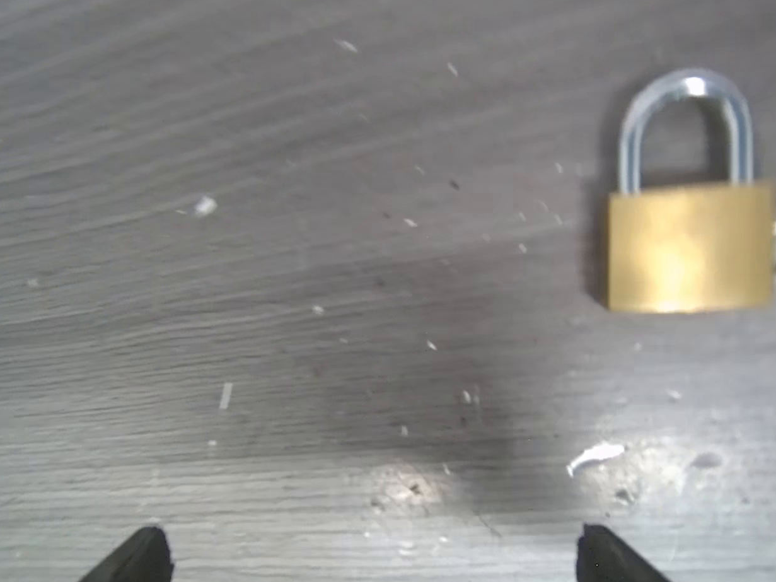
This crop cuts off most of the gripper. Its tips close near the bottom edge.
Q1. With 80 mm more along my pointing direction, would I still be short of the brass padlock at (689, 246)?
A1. no

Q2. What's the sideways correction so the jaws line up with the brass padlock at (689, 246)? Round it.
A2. 8 cm to the right

